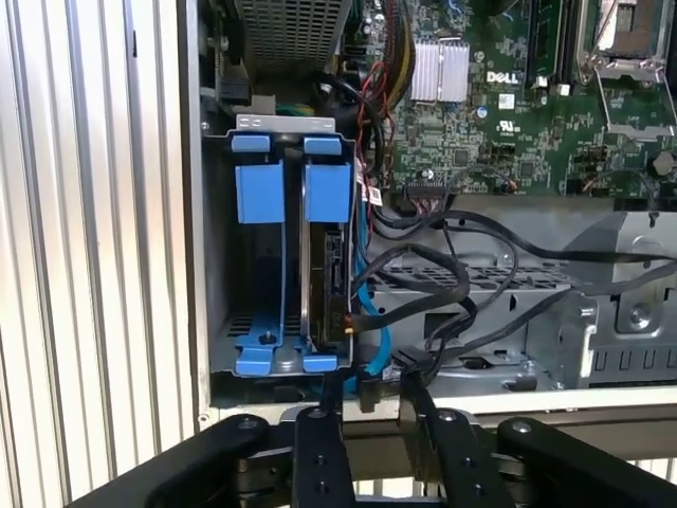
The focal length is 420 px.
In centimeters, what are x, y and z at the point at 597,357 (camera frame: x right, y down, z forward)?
(18.3, 6.9, 29.3)

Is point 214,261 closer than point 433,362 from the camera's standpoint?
Yes

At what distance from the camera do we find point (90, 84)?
1.015 ft

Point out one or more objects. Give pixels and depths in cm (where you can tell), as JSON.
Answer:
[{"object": "disk", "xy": [329, 265], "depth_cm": 20.4}, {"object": "loose cables", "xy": [445, 265]}]

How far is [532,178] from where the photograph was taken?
35.1 centimetres

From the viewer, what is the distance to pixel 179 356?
1.138 ft

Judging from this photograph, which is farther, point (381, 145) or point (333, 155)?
point (381, 145)

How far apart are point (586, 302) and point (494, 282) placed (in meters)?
0.080

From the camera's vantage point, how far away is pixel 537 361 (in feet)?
0.876

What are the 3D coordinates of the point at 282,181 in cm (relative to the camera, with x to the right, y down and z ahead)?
(-2.5, -3.6, 19.3)

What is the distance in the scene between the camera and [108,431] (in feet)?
1.136

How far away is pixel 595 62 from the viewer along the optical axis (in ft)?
1.102

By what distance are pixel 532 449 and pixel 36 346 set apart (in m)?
0.369

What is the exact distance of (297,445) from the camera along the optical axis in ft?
0.318

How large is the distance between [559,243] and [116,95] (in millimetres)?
387

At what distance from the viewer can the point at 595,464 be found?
0.090m

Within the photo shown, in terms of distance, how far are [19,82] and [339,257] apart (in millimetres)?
283

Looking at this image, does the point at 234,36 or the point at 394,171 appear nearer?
the point at 234,36
